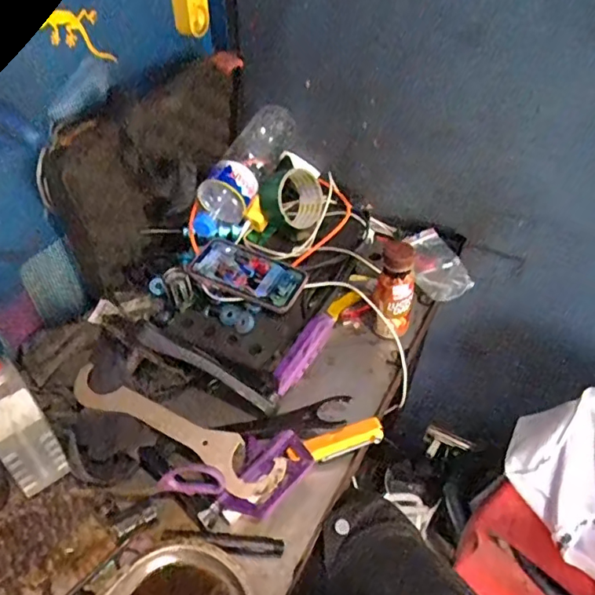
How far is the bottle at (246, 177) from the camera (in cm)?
82.5
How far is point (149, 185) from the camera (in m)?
0.690
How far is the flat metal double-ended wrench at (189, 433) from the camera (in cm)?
60.9
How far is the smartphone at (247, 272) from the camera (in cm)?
73.4
